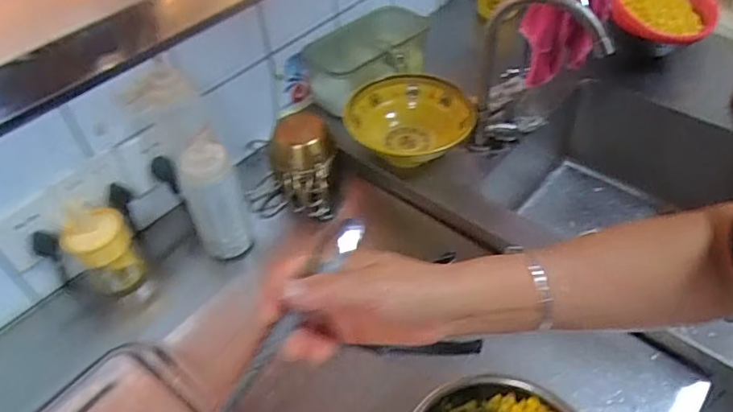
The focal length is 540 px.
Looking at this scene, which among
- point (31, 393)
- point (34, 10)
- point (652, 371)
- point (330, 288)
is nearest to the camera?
point (330, 288)

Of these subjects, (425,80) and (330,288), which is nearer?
(330,288)

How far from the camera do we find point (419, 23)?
1.022m

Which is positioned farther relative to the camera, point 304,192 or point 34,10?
point 34,10

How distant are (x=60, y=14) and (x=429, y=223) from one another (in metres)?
0.763

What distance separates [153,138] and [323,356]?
51.0cm

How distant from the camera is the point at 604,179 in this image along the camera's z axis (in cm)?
102.8

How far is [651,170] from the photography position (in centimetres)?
100.4

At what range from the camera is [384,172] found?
82.3 cm

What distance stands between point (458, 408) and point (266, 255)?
1.203ft

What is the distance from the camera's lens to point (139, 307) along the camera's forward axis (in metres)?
0.762

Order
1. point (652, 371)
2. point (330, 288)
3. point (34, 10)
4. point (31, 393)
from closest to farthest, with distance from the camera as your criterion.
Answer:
point (330, 288), point (652, 371), point (31, 393), point (34, 10)

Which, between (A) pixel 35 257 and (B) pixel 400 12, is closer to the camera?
(A) pixel 35 257

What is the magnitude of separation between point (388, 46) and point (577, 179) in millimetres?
450

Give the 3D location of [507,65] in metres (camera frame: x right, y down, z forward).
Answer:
(0.218, -0.217, 0.840)

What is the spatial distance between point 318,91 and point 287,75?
55mm

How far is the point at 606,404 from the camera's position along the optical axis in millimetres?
594

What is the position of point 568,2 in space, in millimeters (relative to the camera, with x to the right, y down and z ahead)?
(240, -243, 648)

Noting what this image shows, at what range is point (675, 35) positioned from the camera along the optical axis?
0.906m

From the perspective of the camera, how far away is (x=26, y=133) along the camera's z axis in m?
0.621

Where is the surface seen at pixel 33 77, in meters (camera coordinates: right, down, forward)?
(-0.413, -0.159, 0.675)

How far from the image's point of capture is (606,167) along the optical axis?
100.2 centimetres

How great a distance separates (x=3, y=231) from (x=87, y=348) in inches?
9.05
